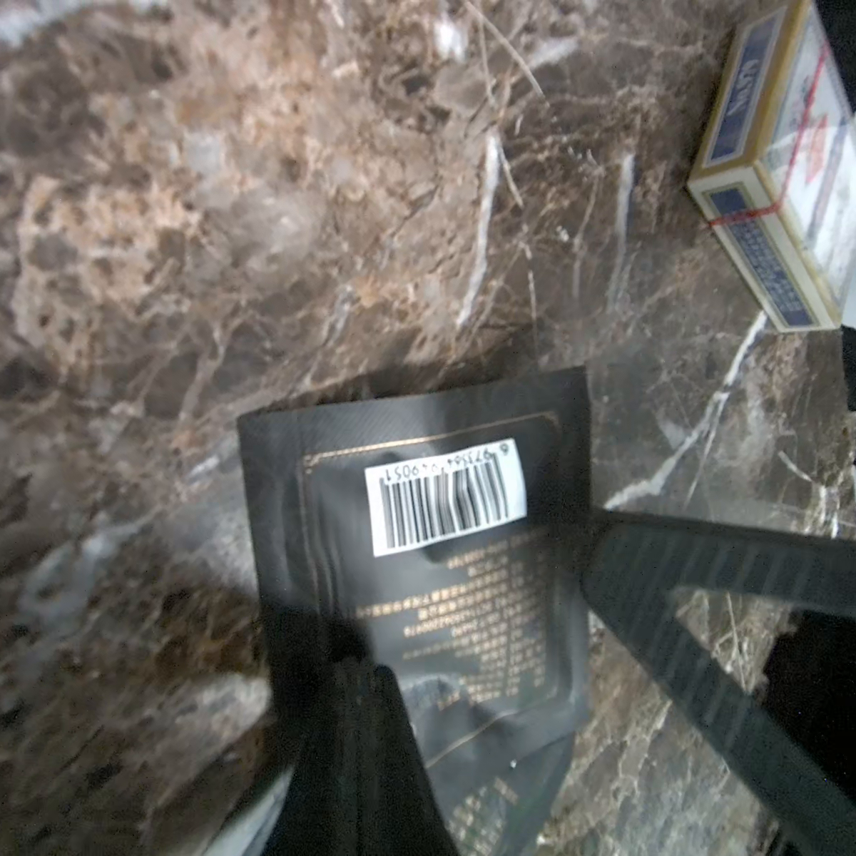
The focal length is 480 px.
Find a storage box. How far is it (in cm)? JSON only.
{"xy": [780, 182], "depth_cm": 14.3}
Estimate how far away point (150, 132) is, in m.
0.074
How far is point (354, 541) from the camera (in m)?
0.092
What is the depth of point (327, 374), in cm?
9.2
